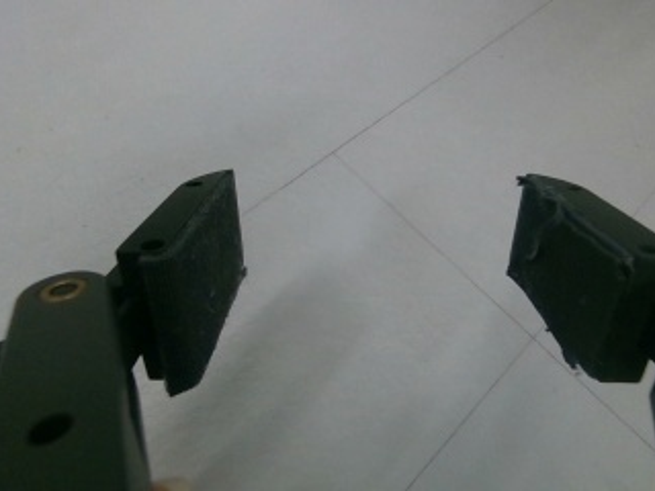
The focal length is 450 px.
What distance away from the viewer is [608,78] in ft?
0.62

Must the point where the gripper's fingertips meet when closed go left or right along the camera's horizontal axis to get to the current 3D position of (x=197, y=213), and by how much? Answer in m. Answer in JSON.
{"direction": "left", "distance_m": 0.035}

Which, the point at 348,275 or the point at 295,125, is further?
the point at 295,125

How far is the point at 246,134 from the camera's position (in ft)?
0.54

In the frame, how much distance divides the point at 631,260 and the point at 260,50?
0.526 ft

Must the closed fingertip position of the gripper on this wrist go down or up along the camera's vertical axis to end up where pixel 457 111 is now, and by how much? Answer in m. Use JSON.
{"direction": "up", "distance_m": 0.049}

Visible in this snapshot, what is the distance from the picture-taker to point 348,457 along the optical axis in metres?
0.12

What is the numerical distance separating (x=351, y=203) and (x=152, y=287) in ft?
0.29

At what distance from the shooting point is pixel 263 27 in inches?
7.46

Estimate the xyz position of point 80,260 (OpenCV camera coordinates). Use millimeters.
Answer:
(-75, 5, 139)

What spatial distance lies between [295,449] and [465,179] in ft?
0.35

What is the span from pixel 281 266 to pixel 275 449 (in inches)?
2.08

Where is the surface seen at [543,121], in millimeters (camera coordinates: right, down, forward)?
(88, -51, 177)

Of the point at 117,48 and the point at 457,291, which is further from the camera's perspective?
the point at 117,48

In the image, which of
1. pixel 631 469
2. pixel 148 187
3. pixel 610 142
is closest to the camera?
pixel 631 469

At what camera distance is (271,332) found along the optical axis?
0.435ft

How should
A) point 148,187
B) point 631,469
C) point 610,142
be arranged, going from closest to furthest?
point 631,469
point 148,187
point 610,142

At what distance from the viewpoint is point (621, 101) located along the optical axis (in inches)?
7.27

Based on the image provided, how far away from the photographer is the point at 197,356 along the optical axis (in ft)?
0.29

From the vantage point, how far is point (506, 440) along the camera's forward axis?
0.12 m

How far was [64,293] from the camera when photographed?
0.08 m

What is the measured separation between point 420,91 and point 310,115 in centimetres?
4.8

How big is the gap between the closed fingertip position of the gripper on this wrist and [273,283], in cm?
4.5

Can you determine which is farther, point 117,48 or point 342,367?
point 117,48

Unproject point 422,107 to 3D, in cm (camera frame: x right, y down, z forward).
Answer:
(3.8, -5.5, 17.6)

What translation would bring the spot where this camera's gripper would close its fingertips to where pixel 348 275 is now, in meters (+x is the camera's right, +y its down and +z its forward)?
(-0.003, 0.014, 0.035)

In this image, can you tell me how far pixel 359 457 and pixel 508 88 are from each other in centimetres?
15.5
